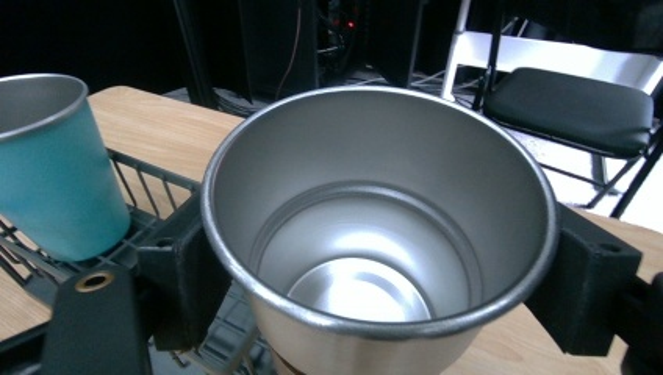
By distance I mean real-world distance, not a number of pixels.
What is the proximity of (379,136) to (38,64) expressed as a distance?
1381mm

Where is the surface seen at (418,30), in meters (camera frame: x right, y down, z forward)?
(0.368, -0.662, 1.429)

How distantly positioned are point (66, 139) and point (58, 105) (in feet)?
0.20

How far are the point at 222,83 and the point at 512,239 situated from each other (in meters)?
1.57

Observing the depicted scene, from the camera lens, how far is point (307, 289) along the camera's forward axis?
126 mm

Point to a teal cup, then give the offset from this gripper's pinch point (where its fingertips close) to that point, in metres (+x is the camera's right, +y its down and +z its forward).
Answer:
[55, 166], offset (-0.171, -0.019, 0.086)

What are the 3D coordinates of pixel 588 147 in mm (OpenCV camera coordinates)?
(609, -93, 796)

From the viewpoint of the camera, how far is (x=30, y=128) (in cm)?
17.7

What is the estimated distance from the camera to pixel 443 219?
0.11 meters

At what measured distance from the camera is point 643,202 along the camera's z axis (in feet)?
3.54

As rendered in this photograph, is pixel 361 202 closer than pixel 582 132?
Yes

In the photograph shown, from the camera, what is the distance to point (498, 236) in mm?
89

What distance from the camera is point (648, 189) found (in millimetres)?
1124

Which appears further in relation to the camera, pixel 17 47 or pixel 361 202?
pixel 17 47

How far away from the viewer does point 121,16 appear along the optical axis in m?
1.22

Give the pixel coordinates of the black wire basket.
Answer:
[147, 227]

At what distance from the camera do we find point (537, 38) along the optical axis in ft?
5.31

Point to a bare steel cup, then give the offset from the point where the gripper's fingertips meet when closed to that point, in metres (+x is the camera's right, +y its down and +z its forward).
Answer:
(376, 241), offset (0.009, 0.014, 0.019)

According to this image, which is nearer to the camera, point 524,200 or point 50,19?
point 524,200
